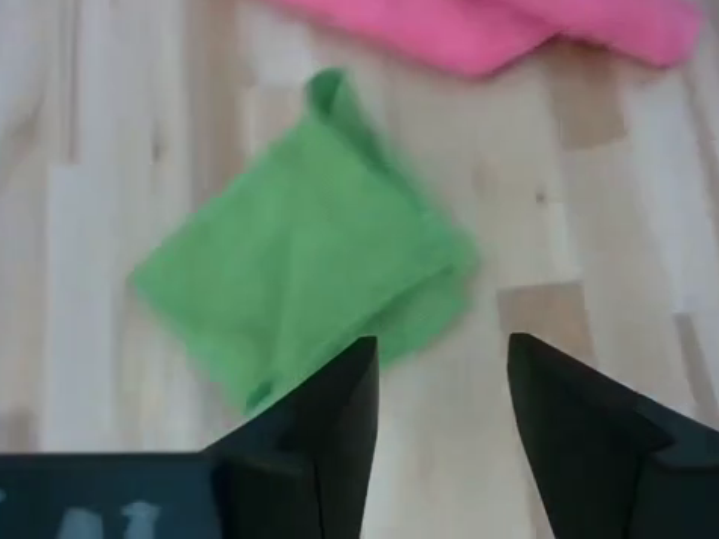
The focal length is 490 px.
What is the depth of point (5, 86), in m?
0.320
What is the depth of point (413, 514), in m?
0.246
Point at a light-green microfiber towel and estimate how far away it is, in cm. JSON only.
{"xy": [322, 258], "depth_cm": 24.3}
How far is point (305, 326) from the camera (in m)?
0.233
